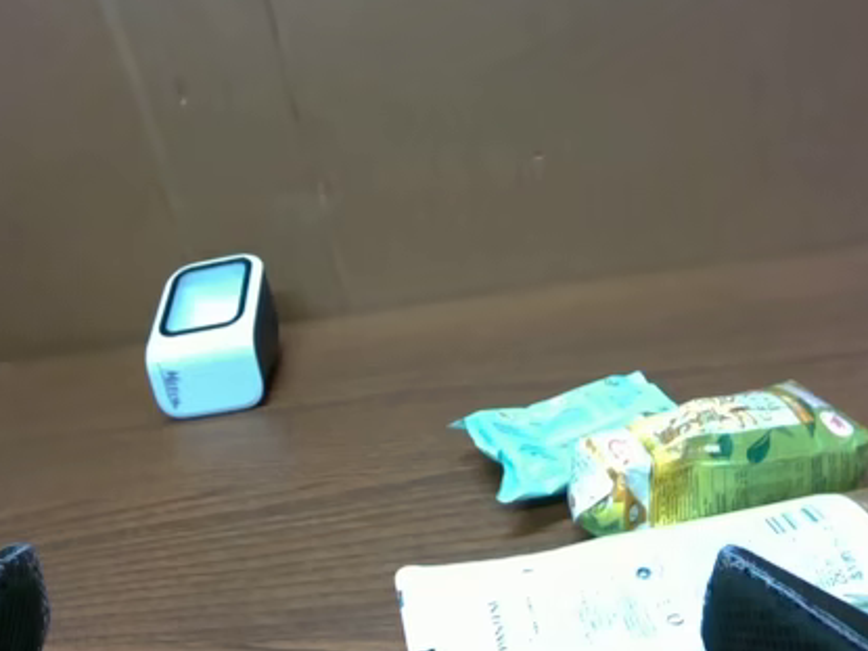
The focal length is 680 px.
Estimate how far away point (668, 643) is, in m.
0.245
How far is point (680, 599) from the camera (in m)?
0.256
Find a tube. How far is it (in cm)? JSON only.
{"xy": [542, 626], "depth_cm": 26.2}
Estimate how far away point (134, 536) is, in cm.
42.1
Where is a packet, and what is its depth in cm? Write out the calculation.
Location: (743, 451)
Edge pixels: (571, 482), (863, 427)
Size in pixels = √((863 − 571)² + (482 − 427)²) = 297 px
Physical size ≈ 13.5 cm
Distance = focal length × physical size ÷ size in pixels = 680 × 13.5 ÷ 297 = 30.9 cm
